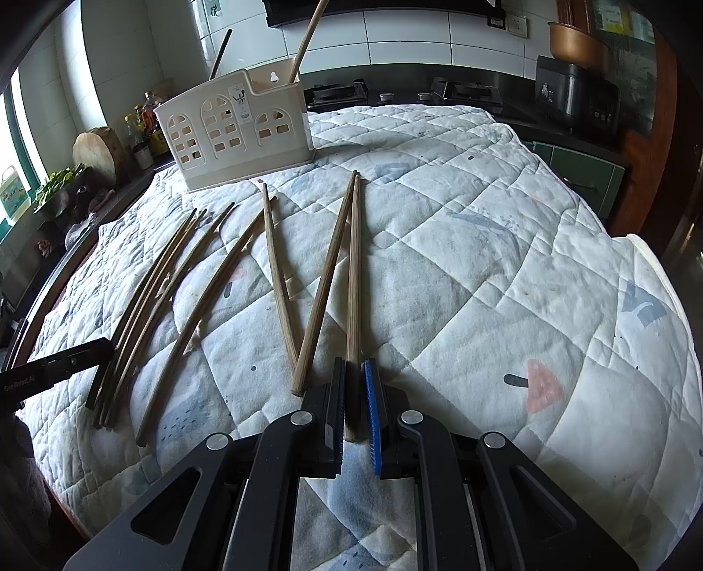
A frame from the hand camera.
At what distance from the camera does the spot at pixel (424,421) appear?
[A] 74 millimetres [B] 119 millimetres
[A]
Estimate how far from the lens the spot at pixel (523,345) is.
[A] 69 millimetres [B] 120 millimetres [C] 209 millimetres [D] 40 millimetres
[B]
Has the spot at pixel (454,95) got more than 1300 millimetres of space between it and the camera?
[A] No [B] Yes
[A]
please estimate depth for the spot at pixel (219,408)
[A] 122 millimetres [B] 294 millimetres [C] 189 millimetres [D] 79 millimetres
[A]
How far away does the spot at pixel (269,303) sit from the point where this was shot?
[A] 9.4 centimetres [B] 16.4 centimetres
[B]
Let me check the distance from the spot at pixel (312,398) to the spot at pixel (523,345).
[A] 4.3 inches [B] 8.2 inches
[A]
